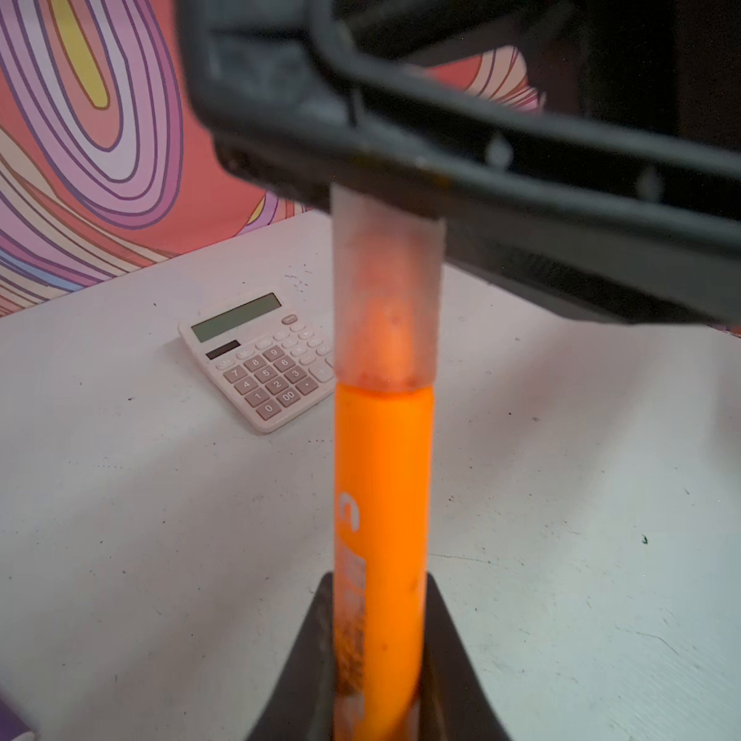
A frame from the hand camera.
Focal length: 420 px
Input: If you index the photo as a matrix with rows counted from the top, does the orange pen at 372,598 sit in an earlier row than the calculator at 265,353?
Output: no
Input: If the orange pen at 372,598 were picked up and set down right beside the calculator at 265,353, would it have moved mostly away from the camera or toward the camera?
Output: away from the camera
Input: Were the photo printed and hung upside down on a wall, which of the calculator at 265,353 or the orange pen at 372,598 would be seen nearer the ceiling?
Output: the orange pen
